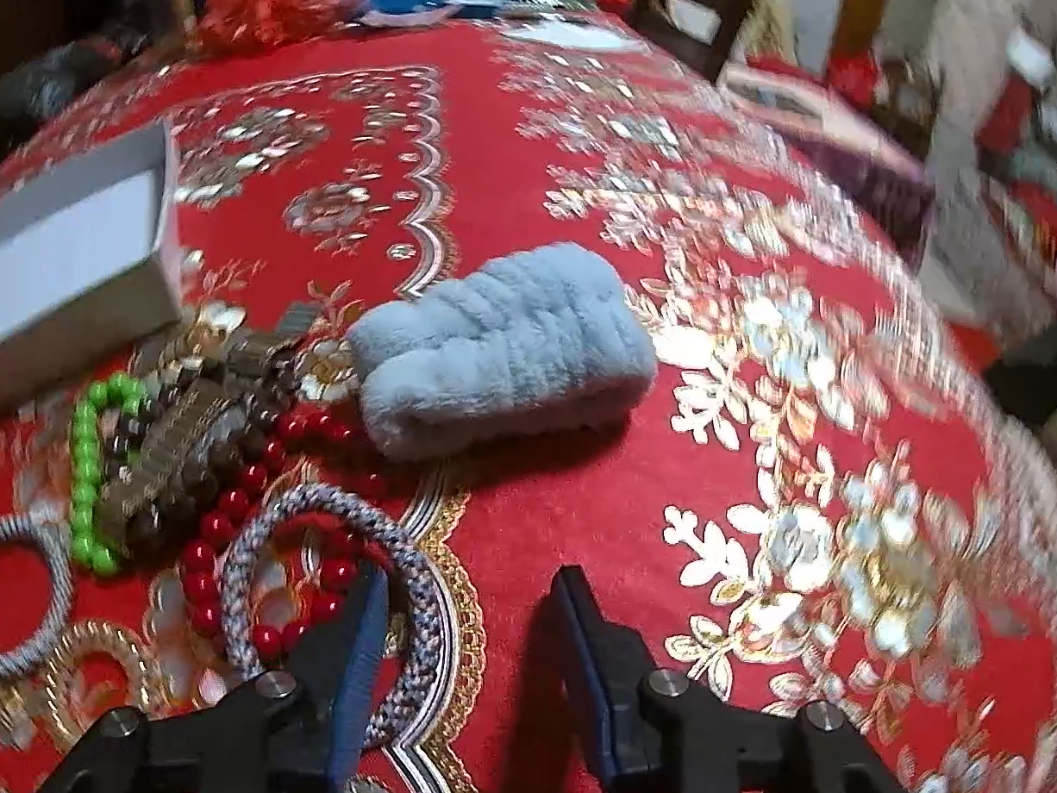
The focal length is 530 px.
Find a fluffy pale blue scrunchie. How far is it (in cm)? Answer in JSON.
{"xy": [523, 346], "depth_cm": 13.5}
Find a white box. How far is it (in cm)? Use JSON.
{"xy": [68, 267], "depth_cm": 22.7}
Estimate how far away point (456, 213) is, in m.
0.231
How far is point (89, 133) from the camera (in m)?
0.398
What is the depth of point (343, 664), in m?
0.085
